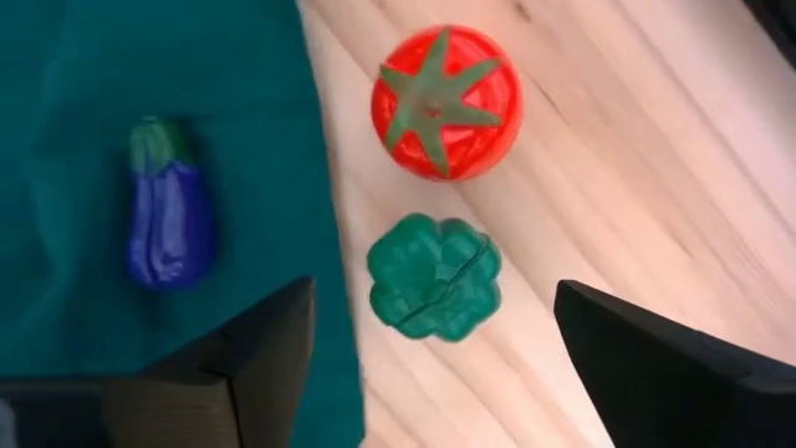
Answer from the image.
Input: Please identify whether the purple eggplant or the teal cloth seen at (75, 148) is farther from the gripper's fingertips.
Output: The teal cloth.
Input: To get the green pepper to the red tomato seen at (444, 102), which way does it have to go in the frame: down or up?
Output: Up.
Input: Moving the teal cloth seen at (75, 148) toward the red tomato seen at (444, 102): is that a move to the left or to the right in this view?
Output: Right.
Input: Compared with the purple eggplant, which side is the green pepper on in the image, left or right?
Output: Right.
